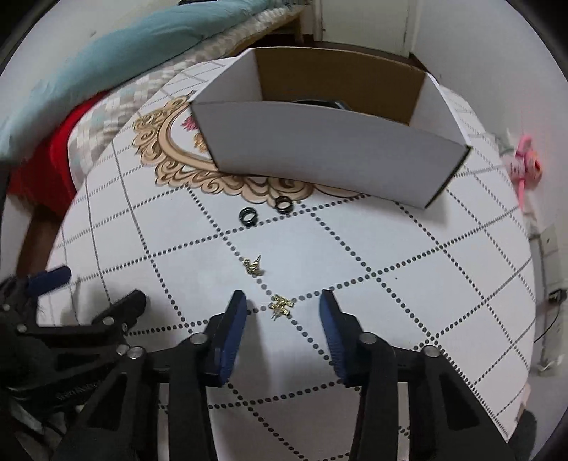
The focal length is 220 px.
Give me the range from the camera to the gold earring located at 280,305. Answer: Approximately 13.0 cm
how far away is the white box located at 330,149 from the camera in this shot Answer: Approximately 12.7 cm
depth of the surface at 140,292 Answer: Approximately 12.8 cm
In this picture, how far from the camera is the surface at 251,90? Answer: Approximately 18.4 cm
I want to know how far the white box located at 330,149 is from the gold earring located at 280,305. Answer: Approximately 10.2 cm
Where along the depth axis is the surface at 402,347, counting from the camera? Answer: Approximately 11.2 cm
